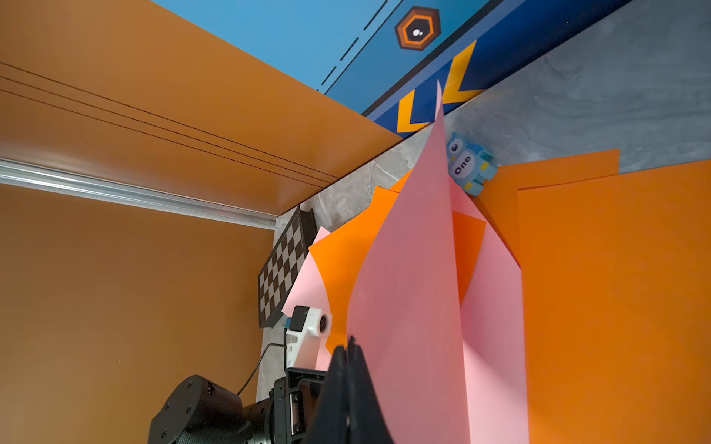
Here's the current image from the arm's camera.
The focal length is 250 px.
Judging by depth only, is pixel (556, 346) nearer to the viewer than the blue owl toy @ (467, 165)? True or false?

true

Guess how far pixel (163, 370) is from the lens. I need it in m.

About 0.666 meters from the camera.

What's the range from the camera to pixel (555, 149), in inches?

Depth: 9.2 inches.

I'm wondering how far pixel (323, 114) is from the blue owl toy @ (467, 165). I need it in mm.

That's roughly 224 millimeters.

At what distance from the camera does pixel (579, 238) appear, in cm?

That's 20.9 centimeters.

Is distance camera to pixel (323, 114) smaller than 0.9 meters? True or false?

true

